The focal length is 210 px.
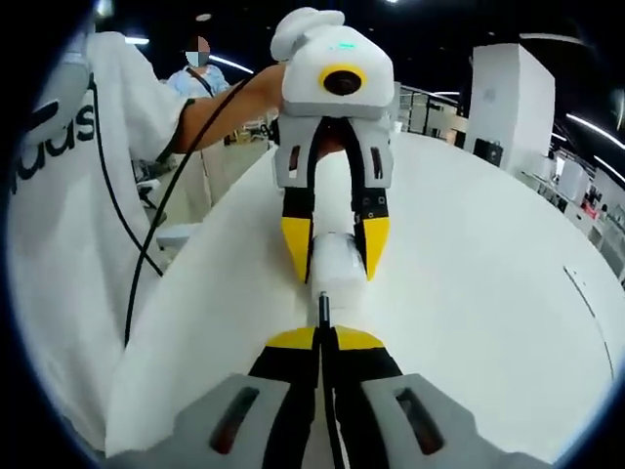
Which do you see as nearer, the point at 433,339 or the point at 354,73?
the point at 354,73

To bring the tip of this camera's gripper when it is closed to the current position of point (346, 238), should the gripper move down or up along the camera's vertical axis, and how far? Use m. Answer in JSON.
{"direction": "up", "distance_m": 0.055}

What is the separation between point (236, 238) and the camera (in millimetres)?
207

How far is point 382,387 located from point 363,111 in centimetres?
14.8

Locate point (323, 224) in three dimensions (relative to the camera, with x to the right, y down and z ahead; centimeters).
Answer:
(0.0, -1.6, 23.7)

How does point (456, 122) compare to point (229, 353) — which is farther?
point (456, 122)

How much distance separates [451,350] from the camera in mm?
118

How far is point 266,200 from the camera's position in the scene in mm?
274

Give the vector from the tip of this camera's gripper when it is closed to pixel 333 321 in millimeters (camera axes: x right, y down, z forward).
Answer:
(-4, 5, 14)

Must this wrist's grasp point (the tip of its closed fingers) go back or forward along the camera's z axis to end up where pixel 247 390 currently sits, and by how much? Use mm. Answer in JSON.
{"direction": "back", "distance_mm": 76}

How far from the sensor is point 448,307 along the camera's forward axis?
0.150 metres

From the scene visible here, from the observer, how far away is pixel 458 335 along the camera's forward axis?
128 mm

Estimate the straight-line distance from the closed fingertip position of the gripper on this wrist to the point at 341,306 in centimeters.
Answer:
2.2

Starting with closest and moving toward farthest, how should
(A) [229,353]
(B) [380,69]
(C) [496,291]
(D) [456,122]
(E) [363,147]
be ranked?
(B) [380,69] → (A) [229,353] → (E) [363,147] → (C) [496,291] → (D) [456,122]

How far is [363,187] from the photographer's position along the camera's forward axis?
5.79 inches

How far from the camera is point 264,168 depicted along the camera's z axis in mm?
376

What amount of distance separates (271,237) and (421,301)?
0.158 m

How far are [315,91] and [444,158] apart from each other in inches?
27.61

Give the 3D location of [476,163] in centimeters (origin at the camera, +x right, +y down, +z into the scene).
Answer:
(67.2, -33.1, 68.5)

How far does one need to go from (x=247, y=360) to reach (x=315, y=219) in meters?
0.171

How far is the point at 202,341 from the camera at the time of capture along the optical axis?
0.381ft

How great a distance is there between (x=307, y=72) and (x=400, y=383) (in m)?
0.158

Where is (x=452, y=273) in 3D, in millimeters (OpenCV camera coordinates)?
(134, 36, 183)

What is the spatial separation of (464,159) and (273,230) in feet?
2.857

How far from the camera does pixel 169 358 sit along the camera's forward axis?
0.098 meters

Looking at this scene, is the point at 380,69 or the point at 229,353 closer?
the point at 380,69

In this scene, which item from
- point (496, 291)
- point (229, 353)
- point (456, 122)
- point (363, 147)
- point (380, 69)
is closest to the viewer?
point (380, 69)
